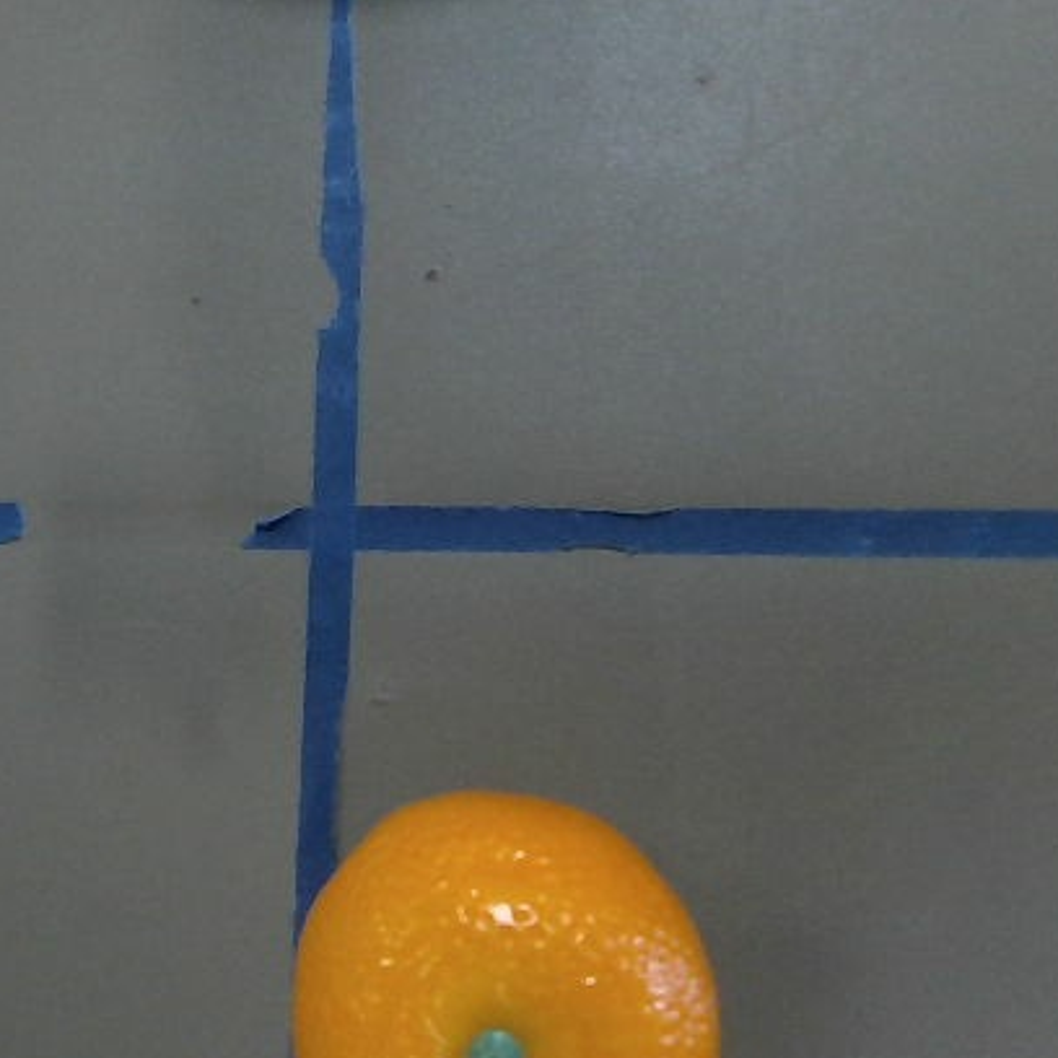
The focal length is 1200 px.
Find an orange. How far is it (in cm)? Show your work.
Position in the image: (501, 963)
Endpoints: (299, 954), (704, 954)
Size in pixels = 704 − 299 = 405 px
True size ≈ 6.9 cm
Distance = focal length × true size ÷ size in pixels = 1200 × 6.9 ÷ 405 = 20.4 cm
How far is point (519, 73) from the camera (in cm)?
27.6
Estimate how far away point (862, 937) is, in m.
0.242
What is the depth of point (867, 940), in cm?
24.2
